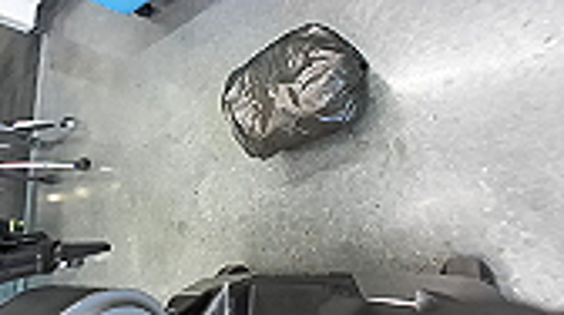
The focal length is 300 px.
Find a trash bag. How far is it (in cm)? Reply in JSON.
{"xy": [297, 92], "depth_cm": 63.7}
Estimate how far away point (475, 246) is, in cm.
59.8
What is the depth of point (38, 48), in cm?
237.5
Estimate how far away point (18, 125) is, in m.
1.758
